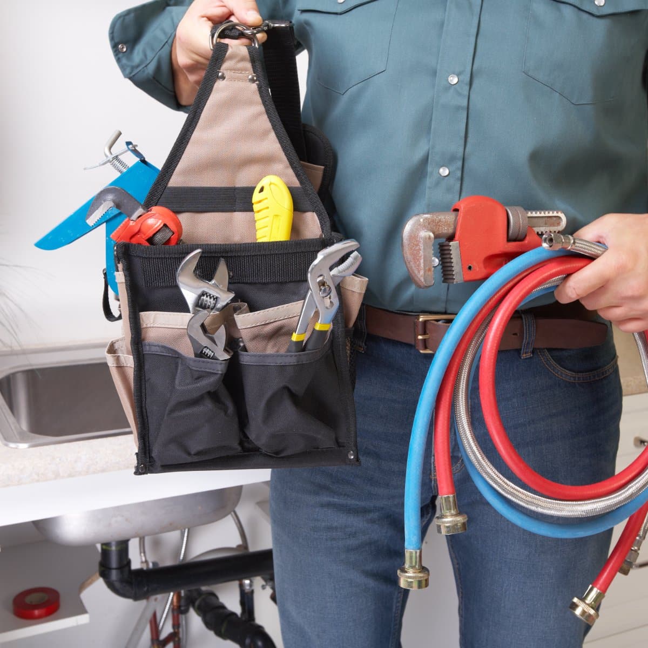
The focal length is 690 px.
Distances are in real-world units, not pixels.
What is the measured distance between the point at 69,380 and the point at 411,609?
88cm

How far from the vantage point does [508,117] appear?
0.74 metres

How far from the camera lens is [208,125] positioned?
72 cm

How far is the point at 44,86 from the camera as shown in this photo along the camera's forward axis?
1.49m

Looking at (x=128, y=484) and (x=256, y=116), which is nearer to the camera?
(x=256, y=116)

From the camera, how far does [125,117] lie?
1573 mm

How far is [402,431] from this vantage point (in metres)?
0.83

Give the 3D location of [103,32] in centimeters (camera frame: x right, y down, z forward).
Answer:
(-48, -64, 151)

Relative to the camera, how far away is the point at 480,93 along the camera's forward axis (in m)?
0.74

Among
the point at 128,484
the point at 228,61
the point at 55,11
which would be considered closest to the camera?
the point at 228,61

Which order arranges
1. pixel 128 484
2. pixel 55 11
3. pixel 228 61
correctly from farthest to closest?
pixel 55 11 → pixel 128 484 → pixel 228 61

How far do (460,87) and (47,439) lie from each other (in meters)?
0.78

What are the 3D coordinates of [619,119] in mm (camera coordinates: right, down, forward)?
(329, -228, 772)

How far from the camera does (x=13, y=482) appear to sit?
0.98 m

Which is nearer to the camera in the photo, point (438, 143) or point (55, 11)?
point (438, 143)

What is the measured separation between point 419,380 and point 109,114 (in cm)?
109

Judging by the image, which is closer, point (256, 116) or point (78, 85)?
point (256, 116)

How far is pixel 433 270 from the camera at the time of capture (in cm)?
67

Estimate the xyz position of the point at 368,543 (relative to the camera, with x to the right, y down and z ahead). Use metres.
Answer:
(0.05, 0.27, 0.85)

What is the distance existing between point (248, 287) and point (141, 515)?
653mm

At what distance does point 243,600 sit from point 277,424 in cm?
107

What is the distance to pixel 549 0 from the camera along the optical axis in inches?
29.3

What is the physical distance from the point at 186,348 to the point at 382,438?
0.27 m
